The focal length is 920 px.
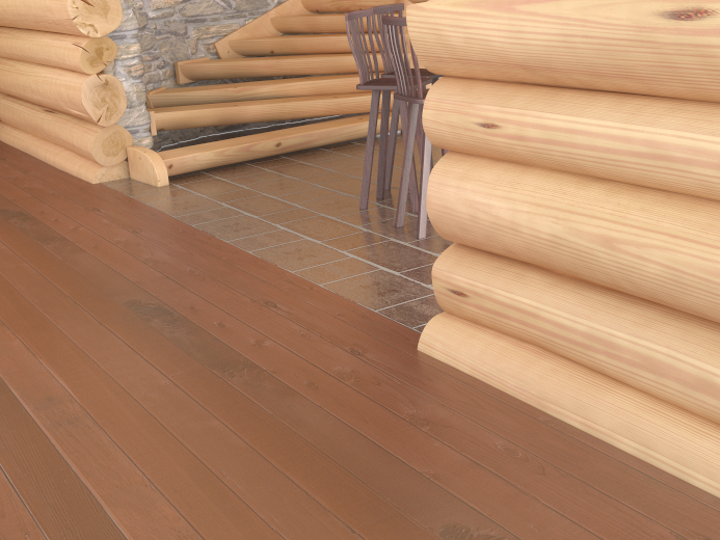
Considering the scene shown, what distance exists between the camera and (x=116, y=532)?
2.86m

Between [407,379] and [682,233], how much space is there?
4.42 feet

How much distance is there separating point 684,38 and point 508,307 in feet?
4.27

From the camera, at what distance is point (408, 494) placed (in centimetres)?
300

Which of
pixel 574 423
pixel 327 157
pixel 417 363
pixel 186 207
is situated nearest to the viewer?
pixel 574 423

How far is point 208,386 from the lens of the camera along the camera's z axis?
152 inches

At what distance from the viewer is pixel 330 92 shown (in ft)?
29.8

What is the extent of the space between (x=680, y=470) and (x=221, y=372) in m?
1.92

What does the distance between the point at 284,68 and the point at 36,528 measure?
686 cm

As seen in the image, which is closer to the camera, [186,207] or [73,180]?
[186,207]

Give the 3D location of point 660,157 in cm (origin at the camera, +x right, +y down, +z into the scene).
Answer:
(94, -35, 294)

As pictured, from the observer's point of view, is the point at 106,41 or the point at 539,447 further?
the point at 106,41

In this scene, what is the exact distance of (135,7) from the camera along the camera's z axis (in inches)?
336

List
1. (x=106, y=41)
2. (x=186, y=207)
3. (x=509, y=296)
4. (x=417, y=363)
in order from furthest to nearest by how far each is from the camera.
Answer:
(x=106, y=41), (x=186, y=207), (x=417, y=363), (x=509, y=296)

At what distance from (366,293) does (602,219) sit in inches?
74.1

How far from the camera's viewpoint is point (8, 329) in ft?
15.1

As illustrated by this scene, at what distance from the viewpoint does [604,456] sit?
3.18 meters

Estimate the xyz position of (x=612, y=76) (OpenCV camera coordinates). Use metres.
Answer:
(0.83, -0.63, 3.07)

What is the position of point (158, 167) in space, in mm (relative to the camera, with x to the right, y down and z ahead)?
(-1629, -825, 7451)

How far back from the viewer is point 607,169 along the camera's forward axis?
125 inches

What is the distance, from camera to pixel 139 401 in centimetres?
375

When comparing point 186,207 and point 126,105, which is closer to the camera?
point 186,207

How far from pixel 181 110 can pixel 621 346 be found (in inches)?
228
